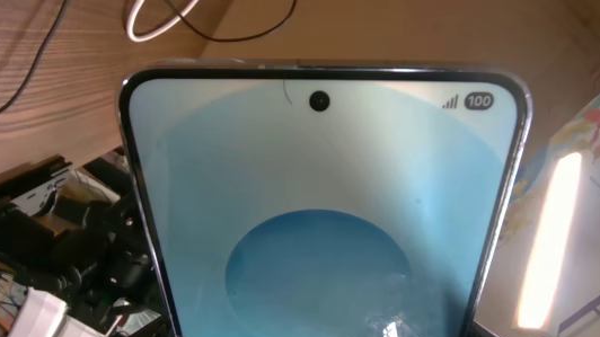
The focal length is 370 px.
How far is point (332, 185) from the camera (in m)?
0.071
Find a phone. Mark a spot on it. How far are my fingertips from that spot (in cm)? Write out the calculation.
Where the fingertips would meet: at (316, 333), depth ≈ 9.5 cm
Phone: at (325, 174), depth ≈ 7.0 cm
Forward = object depth − fingertip depth = 7.0 − 9.5 = -2.5 cm
Right of the fingertips ≈ 0.2 cm
Down from the fingertips ≈ -3.9 cm
Straight-line distance = √(forward² + right² + down²) = √((-2.5)² + 0.2² + (-3.9)²) = 4.6 cm
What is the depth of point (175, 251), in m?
0.078
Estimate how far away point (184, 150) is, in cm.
6.9
